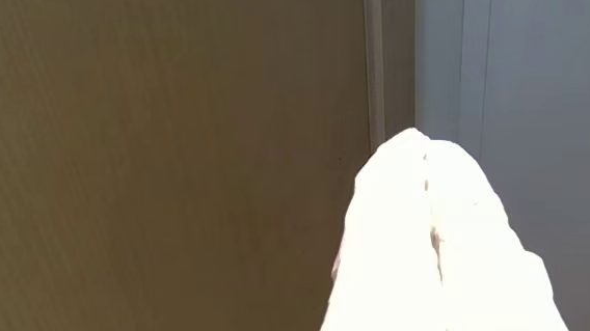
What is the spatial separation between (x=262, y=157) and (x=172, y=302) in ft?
0.705

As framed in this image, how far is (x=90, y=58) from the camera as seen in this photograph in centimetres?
66.3

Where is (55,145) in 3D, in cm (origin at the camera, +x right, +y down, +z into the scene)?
(-22.4, -1.8, 67.2)

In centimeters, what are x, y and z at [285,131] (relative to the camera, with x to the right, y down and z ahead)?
(-1.1, -4.4, 90.5)

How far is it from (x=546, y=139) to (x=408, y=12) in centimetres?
31.0

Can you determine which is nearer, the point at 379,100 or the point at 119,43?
the point at 119,43

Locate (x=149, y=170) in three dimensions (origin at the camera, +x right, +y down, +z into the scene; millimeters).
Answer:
(-157, 7, 764)

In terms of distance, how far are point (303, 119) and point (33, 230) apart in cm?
37.7

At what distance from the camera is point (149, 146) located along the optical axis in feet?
2.465

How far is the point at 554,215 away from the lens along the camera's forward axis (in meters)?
1.124

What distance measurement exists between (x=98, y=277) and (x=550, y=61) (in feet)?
2.284

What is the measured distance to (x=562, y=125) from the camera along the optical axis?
102.9cm

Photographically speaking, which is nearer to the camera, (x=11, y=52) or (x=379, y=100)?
(x=11, y=52)

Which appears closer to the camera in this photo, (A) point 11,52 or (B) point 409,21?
(A) point 11,52

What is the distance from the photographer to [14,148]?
641 millimetres

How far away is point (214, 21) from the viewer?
75.3cm

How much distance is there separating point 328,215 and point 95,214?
402mm

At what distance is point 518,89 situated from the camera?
1.064m

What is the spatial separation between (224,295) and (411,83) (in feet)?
1.407

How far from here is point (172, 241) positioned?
83.0 cm

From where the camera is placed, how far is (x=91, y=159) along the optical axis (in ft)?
2.317
